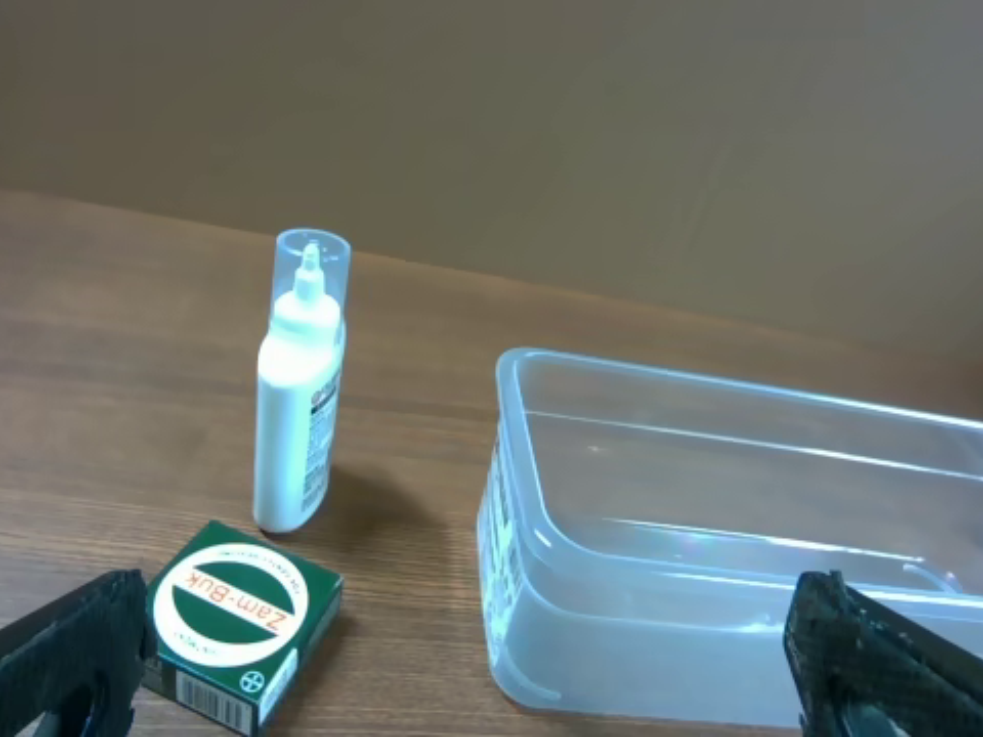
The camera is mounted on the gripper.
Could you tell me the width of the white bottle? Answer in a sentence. Measured across, the white bottle comes to 0.033 m.
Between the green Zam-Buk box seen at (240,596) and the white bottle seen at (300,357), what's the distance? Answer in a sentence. The green Zam-Buk box seen at (240,596) and the white bottle seen at (300,357) are 0.095 m apart.
